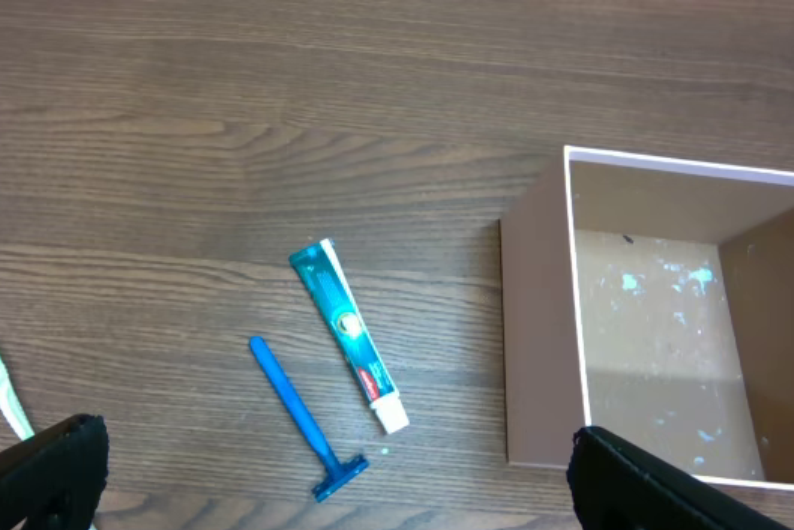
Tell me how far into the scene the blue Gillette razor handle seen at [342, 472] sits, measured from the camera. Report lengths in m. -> approx. 0.308 m
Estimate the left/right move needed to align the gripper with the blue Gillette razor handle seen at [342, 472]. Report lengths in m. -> right: 0.005 m
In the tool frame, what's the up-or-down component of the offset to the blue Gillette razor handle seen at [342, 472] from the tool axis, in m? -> down: 0.177 m
